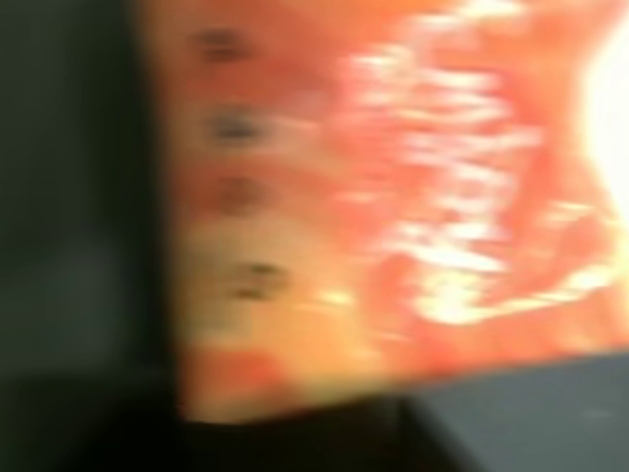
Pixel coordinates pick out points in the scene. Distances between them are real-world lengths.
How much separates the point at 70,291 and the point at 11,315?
11 millimetres

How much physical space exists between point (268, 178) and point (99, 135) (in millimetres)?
43

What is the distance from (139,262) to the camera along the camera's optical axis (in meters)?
0.11

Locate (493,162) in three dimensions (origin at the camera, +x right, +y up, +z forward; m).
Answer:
(0.021, 0.009, 0.081)

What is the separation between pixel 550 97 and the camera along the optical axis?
83 mm

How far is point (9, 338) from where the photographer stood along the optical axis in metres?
0.11

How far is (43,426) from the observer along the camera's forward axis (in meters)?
0.11

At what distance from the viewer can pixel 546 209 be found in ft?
0.27

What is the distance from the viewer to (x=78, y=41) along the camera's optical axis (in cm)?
10.6

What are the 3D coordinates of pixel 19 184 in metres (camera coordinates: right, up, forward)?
(-0.049, 0.008, 0.106)

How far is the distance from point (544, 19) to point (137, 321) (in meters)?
0.07

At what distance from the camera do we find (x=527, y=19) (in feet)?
0.27

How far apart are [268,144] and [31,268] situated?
54 millimetres

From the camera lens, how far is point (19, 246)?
0.11 metres

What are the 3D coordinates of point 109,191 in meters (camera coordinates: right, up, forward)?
(-0.034, 0.007, 0.107)

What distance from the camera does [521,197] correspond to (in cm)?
8.2
